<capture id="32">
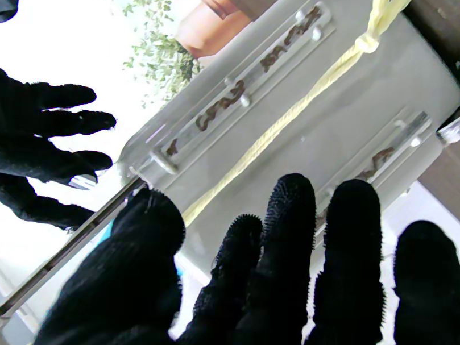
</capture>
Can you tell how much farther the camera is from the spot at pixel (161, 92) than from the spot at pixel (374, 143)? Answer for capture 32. About 11.9in.
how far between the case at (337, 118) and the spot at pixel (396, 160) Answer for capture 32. About 2.3in.
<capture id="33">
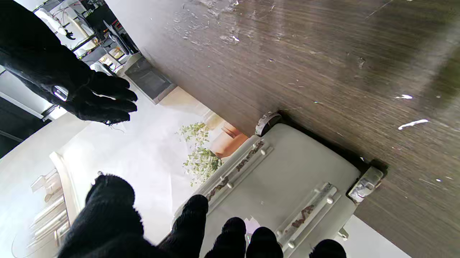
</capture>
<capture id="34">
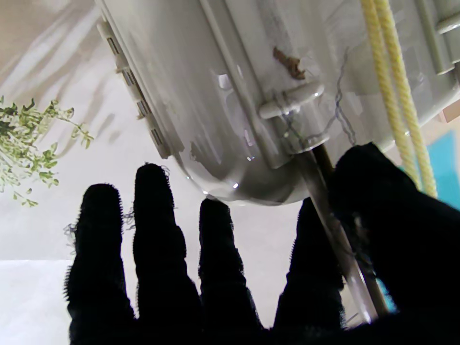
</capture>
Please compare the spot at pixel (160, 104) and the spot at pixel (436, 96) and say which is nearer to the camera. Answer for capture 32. The spot at pixel (436, 96).
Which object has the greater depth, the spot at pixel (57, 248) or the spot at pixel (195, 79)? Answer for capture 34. The spot at pixel (57, 248).
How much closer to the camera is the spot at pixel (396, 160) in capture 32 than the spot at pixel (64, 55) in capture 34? 2.0in.
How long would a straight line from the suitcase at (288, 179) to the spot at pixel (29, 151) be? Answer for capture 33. About 37.9in.
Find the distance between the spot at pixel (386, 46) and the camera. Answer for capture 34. About 4.4in.
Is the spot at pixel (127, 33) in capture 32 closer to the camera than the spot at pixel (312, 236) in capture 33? No.
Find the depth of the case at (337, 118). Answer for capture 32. About 8.7in.
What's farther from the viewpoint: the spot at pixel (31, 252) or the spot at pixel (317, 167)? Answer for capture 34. The spot at pixel (31, 252).
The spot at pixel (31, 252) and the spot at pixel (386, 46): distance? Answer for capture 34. About 14.2in.
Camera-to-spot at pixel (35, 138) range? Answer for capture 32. About 8.3in.
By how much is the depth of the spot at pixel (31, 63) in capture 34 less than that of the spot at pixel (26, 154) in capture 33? 18.5in.
